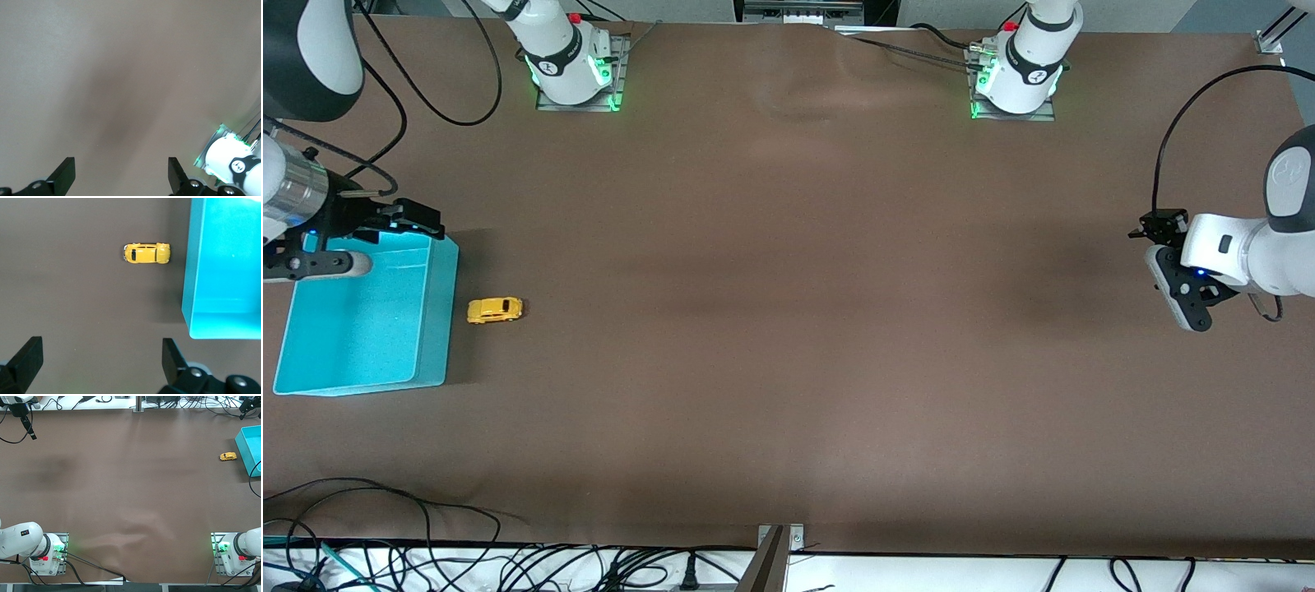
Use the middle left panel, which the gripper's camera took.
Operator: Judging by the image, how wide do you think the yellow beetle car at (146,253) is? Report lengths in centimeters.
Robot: 4.6
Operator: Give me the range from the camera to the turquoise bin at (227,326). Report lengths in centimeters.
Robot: 46.8
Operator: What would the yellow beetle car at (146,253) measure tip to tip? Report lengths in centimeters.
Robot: 10.8
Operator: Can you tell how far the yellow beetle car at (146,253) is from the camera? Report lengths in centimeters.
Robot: 45.9
